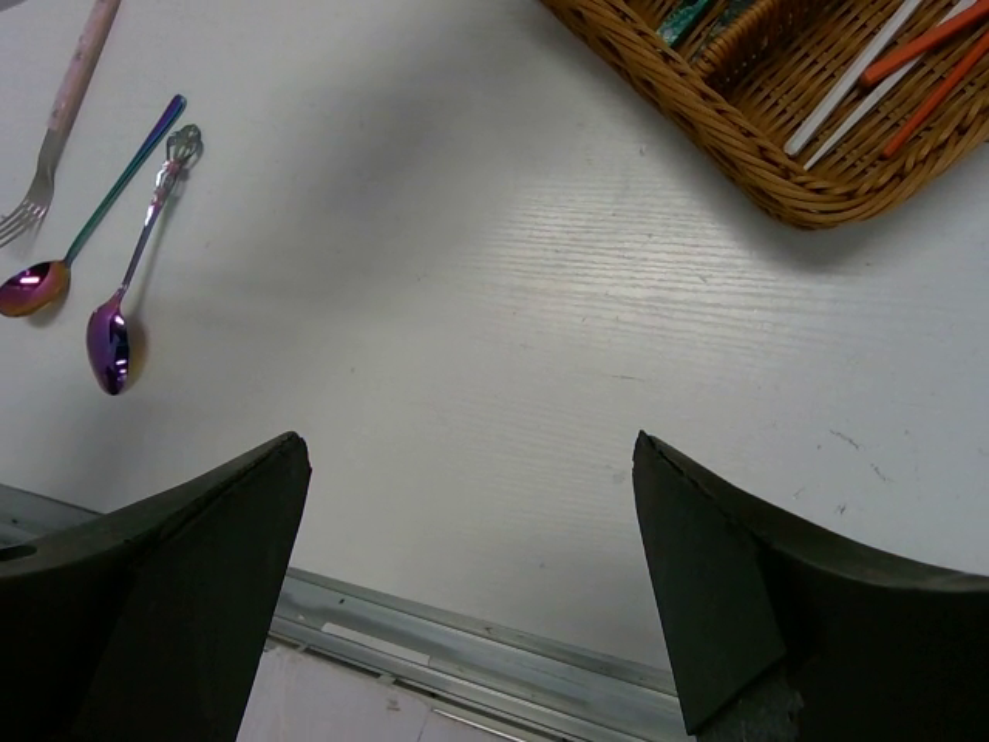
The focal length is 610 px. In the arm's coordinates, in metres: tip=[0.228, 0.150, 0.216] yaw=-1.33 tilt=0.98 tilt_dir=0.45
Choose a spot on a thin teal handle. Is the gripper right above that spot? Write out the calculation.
Thin teal handle: pixel (176, 107)
Going straight down, the gripper lands at: (588, 431)
Gap right in the picture ~ -0.292 m
Gap up in the picture ~ 0.227 m
Picture right, in the arm's axes = (cos(yaw), sin(yaw)) = (cos(-1.33), sin(-1.33)) = (0.238, -0.971)
Picture up, in the arm's axes = (-sin(yaw), cos(yaw)) = (0.971, 0.238)
Move = gap right * picture right + gap up * picture up = -0.292 * (0.238, -0.971) + 0.227 * (0.971, 0.238) = (0.151, 0.338) m
New position = tip + move = (0.228, 0.150) + (0.151, 0.338) = (0.379, 0.488) m
Length of the move = sqrt(0.151**2 + 0.338**2) = 0.370 m
Lined up (within 0.02 m)? 0.370 >= 0.02, so no
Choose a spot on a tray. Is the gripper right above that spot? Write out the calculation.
Tray: pixel (744, 93)
Going straight down, the gripper lands at: (588, 431)
Gap right in the picture ~ 0.085 m
Gap up in the picture ~ 0.181 m
Picture right, in the arm's axes = (cos(yaw), sin(yaw)) = (cos(-1.33), sin(-1.33)) = (0.238, -0.971)
Picture up, in the arm's axes = (-sin(yaw), cos(yaw)) = (0.971, 0.238)
Move = gap right * picture right + gap up * picture up = 0.085 * (0.238, -0.971) + 0.181 * (0.971, 0.238) = (0.196, -0.039) m
New position = tip + move = (0.228, 0.150) + (0.196, -0.039) = (0.424, 0.111) m
Length of the move = sqrt(0.196**2 + (-0.039)**2) = 0.200 m
Lined up (within 0.02 m)? 0.200 >= 0.02, so no
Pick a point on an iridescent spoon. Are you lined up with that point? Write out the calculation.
Iridescent spoon: pixel (108, 343)
Going straight down, the gripper lands at: (588, 431)
Gap right in the picture ~ -0.336 m
Gap up in the picture ~ 0.057 m
Picture right, in the arm's axes = (cos(yaw), sin(yaw)) = (cos(-1.33), sin(-1.33)) = (0.238, -0.971)
Picture up, in the arm's axes = (-sin(yaw), cos(yaw)) = (0.971, 0.238)
Move = gap right * picture right + gap up * picture up = -0.336 * (0.238, -0.971) + 0.057 * (0.971, 0.238) = (-0.025, 0.340) m
New position = tip + move = (0.228, 0.150) + (-0.025, 0.340) = (0.203, 0.490) m
Length of the move = sqrt((-0.025)**2 + 0.340**2) = 0.341 m
Lined up (within 0.02 m)? 0.341 >= 0.02, so no
